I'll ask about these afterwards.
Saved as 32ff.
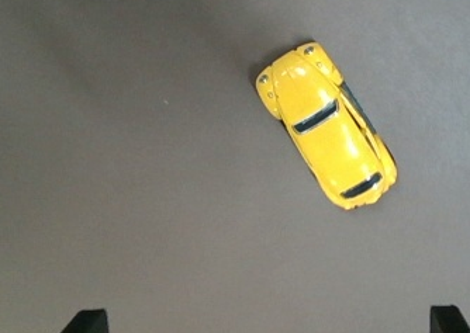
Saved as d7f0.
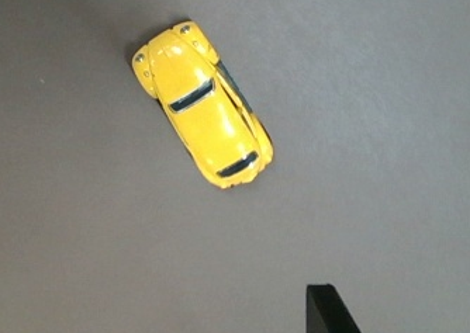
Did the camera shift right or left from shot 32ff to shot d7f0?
right
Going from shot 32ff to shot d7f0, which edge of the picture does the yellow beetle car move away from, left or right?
right
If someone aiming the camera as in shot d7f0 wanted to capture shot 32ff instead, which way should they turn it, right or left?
left
